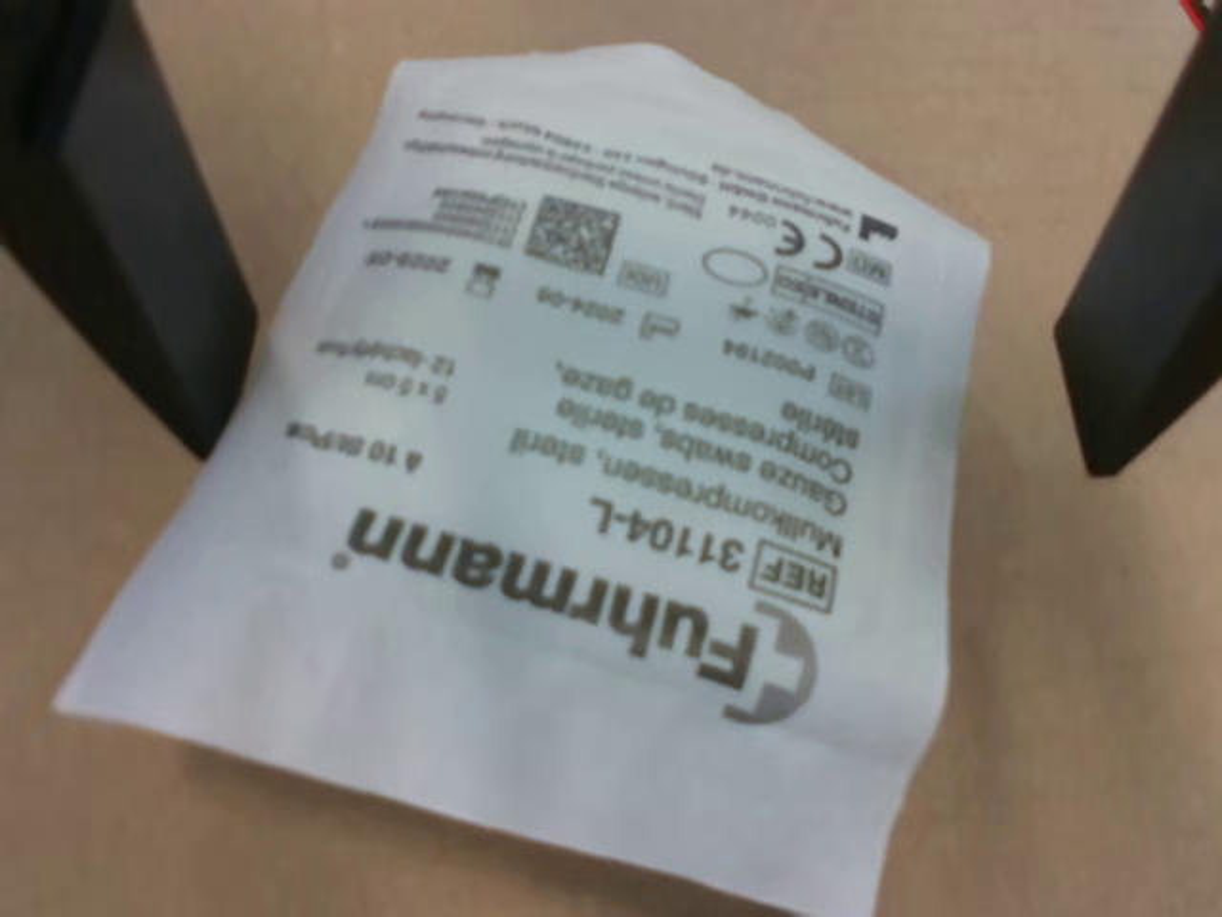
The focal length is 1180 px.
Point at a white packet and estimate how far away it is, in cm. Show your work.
Position in the image: (552, 495)
Edges: (266, 354), (948, 540)
Size in pixels = √((948 − 266)² + (540 − 354)²) = 707 px
Physical size ≈ 6.9 cm
Distance from the camera = focal length × physical size / size in pixels = 1180 × 6.9 / 707 = 11.5 cm
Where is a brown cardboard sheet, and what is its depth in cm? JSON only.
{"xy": [1068, 728], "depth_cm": 13.2}
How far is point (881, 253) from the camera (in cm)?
12.5
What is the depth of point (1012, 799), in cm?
12.7
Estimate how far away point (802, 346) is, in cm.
11.7
